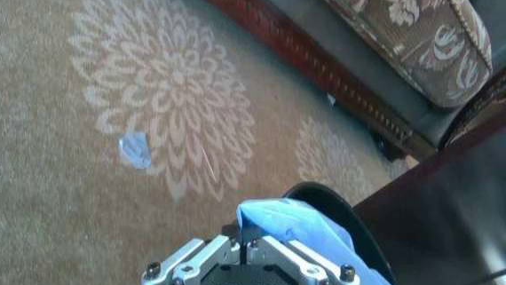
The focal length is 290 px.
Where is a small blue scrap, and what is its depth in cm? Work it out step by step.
Location: (134, 148)
Opposite edges: (121, 153), (148, 148)
Size in pixels = sqrt((148 - 121)**2 + (153 - 148)**2) = 27 px
True size ~ 4.8 cm
Depth = focal length * true size / size in pixels = 290 * 4.8 / 27 = 51.6 cm
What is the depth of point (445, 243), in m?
0.583
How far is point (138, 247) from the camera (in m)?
0.432
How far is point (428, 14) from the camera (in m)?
0.725
